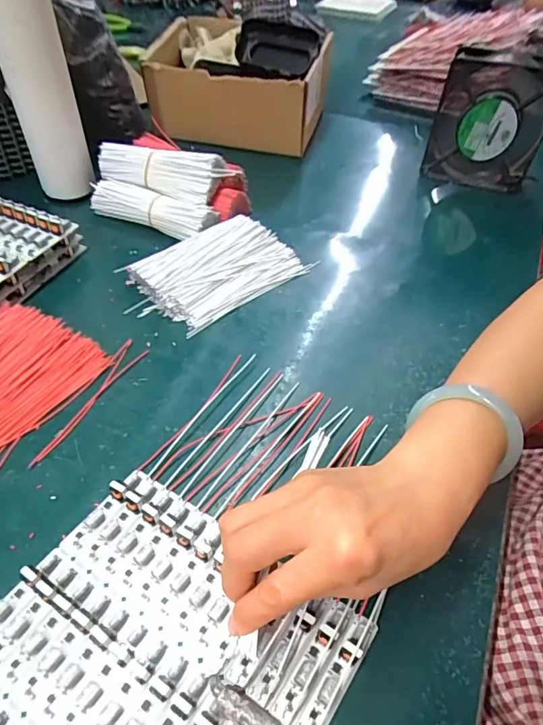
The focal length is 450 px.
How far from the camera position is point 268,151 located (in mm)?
702

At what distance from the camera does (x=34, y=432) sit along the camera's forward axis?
0.334 meters

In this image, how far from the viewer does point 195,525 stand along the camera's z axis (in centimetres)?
28.2

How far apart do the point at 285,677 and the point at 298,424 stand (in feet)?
0.596

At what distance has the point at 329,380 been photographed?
38.7 centimetres

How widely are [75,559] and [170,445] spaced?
0.105 meters

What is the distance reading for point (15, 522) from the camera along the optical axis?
0.917 feet

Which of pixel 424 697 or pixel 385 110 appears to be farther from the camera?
pixel 385 110

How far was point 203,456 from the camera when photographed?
328mm

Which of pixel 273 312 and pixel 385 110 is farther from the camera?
pixel 385 110

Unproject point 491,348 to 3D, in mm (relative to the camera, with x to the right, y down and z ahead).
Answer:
(158, -5, 345)

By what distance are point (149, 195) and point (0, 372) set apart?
0.272m

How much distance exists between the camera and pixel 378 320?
1.472 feet

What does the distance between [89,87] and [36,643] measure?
591mm

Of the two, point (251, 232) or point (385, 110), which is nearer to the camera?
point (251, 232)

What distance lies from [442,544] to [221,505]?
143 mm

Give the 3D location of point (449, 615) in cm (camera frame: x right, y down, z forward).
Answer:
(10.8, 15.3, 25.2)

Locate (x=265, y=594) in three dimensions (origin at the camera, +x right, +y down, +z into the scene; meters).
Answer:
(-0.003, 0.113, 0.201)

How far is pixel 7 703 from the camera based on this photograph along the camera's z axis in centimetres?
20.1

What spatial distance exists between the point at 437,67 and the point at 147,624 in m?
0.814

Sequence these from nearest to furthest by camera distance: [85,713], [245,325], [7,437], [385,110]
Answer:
1. [85,713]
2. [7,437]
3. [245,325]
4. [385,110]

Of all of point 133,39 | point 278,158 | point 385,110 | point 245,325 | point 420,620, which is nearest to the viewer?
point 420,620

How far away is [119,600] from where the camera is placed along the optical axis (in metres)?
0.245
